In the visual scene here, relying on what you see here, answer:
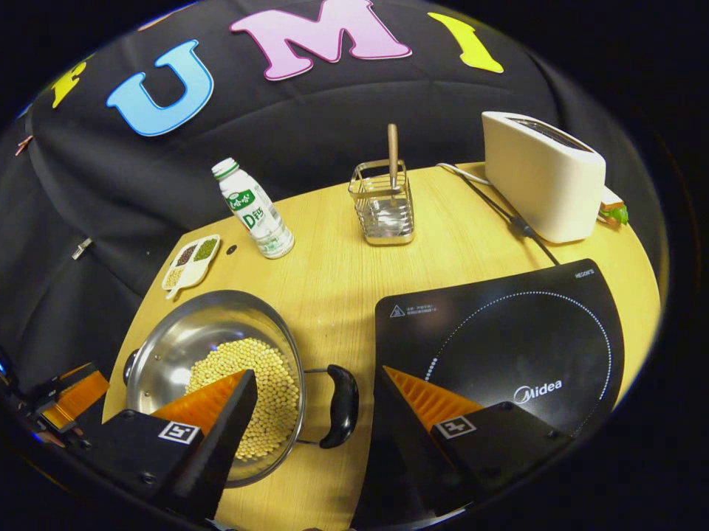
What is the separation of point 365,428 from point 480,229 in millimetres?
326

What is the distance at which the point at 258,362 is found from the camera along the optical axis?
0.763ft

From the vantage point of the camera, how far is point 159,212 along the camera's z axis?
520 millimetres

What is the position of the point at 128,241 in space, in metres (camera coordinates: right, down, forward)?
(-0.728, -0.101, 0.504)

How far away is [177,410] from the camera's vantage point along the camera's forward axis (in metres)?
0.068

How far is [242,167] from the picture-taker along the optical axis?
21.98 inches

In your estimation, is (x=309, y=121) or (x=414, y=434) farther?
(x=309, y=121)

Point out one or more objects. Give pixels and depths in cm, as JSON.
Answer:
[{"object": "induction cooktop", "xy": [503, 339], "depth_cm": 16.3}]

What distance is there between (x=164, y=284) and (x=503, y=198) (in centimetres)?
75.0

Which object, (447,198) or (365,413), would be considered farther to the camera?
(447,198)

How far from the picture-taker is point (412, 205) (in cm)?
32.0

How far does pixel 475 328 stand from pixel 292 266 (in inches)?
11.25

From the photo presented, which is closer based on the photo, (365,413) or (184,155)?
(365,413)

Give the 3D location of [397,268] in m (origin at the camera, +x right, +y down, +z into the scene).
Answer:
(0.058, 0.004, 0.314)

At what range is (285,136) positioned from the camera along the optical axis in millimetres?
514

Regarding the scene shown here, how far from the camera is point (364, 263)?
1.098ft

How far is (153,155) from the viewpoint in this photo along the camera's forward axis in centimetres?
40.0

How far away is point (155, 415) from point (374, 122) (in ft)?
2.227
